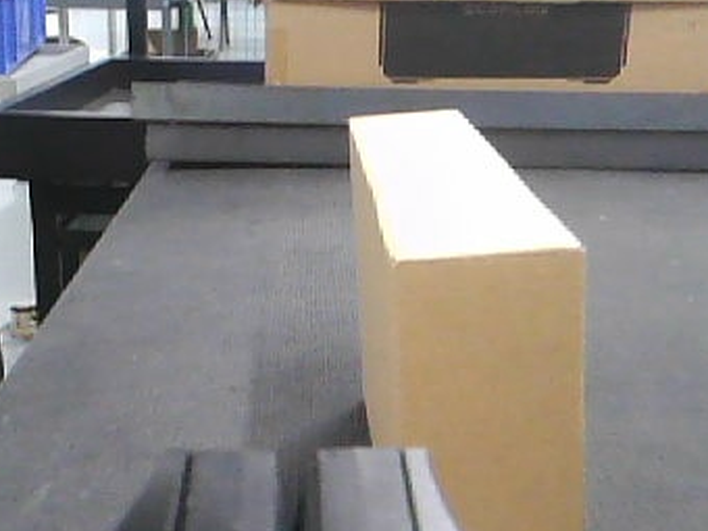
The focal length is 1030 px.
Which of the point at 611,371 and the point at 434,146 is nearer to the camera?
the point at 434,146

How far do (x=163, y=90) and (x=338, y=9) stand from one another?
0.190 metres

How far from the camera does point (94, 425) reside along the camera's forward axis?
0.509m

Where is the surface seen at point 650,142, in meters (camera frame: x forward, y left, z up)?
(1.036, -0.290, 0.121)

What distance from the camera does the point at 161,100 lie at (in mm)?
1001

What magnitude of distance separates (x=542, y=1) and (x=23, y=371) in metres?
0.656

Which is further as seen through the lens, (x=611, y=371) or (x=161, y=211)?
(x=161, y=211)

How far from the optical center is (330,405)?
1.751 feet

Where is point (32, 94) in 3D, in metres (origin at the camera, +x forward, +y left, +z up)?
(1.554, 0.497, 0.264)

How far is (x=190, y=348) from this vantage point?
1.969ft

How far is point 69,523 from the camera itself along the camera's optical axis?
1.404 feet

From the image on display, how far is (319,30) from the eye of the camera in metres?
1.007

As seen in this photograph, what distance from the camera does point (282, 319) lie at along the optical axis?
646mm

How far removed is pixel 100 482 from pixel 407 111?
2.035 feet

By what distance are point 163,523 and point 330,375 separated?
0.474m

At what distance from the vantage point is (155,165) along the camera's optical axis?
106.9 centimetres

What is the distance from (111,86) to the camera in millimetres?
1887

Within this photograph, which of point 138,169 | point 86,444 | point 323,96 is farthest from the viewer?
point 138,169

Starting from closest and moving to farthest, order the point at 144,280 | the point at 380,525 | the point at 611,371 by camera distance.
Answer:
the point at 380,525, the point at 611,371, the point at 144,280

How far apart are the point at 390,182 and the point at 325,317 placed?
27.8 centimetres

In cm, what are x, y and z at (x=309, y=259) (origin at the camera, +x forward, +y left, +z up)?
(75.9, 3.3, 0.4)

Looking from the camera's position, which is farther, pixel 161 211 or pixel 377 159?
pixel 161 211
